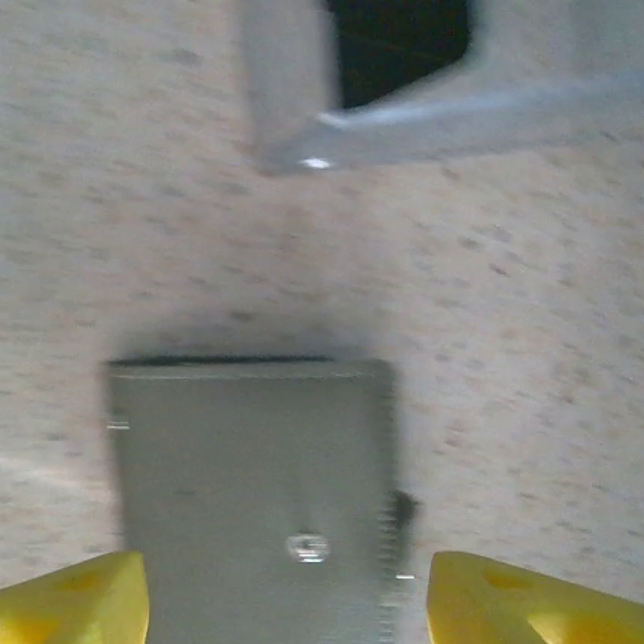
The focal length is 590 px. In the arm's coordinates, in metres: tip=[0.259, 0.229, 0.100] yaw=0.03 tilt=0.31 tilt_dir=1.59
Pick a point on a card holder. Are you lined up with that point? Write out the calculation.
Card holder: pixel (267, 515)
Going straight down, the gripper lands at: (284, 455)
Offset right in the image: about -0.005 m
Offset up in the image: about -0.018 m
Image right, in the arm's axes = (cos(yaw), sin(yaw)) = (cos(0.03), sin(0.03)) = (1.000, 0.030)
Image up, in the arm's axes = (-sin(yaw), cos(yaw)) = (-0.030, 1.000)
Move = offset right * image right + offset up * image up = -0.005 * (1.000, 0.030) + (-0.018) * (-0.030, 1.000) = (-0.004, -0.018) m
Target = tip + move = (0.259, 0.229) + (-0.004, -0.018) = (0.255, 0.211) m
Length of the move = sqrt((-0.004)^2 + (-0.018)^2) = 0.018 m
Lined up (within 0.02 m)? 0.018 < 0.02, so yes
